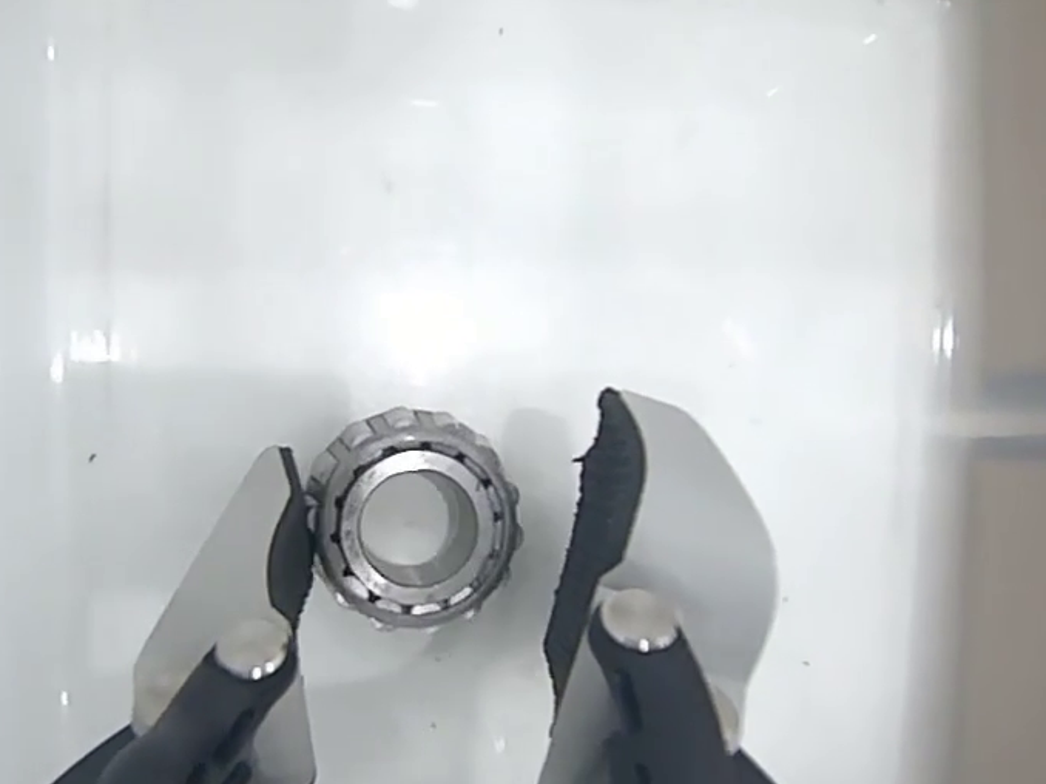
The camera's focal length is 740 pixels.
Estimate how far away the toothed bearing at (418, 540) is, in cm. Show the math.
Real size: about 3.6 cm
Endpoints: (403, 407), (429, 626)
Size in the image = sqrt((429 - 403)^2 + (626 - 407)^2) = 221 px
Depth = focal length * real size / size in the image = 740 * 3.6 / 221 = 12.1 cm
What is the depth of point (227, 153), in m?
0.127
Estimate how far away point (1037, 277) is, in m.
0.123
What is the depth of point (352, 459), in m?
0.119
